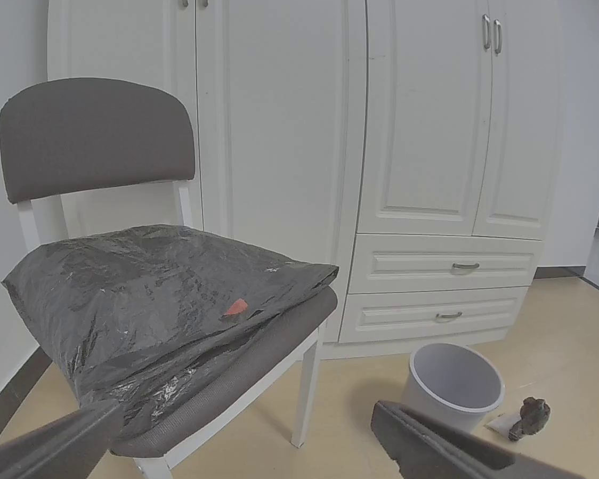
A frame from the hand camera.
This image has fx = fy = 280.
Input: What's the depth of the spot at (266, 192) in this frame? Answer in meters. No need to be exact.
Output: About 0.67 meters.
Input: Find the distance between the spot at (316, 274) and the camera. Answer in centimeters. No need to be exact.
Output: About 43 centimeters.
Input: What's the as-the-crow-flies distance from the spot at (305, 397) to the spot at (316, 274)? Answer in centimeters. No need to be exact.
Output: About 28 centimeters.
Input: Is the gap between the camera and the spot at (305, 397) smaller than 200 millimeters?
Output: No.
